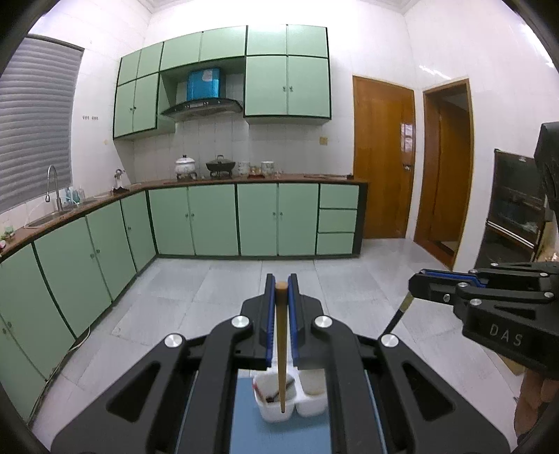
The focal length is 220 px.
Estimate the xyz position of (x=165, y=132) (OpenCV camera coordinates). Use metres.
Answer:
(-1.356, -1.127, 2.063)

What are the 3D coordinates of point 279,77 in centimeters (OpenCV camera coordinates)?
(-1.6, -138.8, 160.6)

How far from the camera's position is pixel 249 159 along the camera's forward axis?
2302 millimetres

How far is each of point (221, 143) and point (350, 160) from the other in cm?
149.6

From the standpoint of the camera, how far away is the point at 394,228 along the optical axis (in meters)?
2.64

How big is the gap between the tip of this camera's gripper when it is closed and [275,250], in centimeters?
195.3

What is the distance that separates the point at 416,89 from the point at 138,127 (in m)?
3.40

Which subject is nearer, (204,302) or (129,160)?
(204,302)

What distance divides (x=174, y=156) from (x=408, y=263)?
2.91m

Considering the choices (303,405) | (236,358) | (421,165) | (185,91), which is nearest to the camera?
(236,358)

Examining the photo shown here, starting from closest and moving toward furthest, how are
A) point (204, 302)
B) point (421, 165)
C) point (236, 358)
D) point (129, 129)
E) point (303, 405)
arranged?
point (236, 358), point (303, 405), point (204, 302), point (129, 129), point (421, 165)

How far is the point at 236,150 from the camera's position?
89.05 inches

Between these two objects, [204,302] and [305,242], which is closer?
[204,302]

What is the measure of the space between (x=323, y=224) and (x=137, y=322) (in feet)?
5.83

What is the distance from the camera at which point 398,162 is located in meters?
2.34

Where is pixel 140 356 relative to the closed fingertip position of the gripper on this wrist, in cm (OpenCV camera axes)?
(-81.6, 70.9, 75.0)

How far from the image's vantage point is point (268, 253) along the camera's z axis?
2.08m

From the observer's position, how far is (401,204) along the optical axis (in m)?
2.53

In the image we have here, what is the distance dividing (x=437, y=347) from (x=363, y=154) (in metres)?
2.13

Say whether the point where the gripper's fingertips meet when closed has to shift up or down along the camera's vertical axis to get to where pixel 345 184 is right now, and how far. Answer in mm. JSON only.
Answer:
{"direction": "up", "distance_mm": 440}

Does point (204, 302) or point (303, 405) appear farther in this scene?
point (204, 302)

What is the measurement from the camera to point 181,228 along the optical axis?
1.98 m

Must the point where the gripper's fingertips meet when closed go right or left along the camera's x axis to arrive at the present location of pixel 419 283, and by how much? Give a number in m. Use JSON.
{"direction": "right", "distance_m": 0.097}

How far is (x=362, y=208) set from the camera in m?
1.94

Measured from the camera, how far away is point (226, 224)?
197.7 cm

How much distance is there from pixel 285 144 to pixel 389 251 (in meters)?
1.71

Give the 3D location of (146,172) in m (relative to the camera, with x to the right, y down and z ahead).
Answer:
(-1.722, -0.717, 2.284)
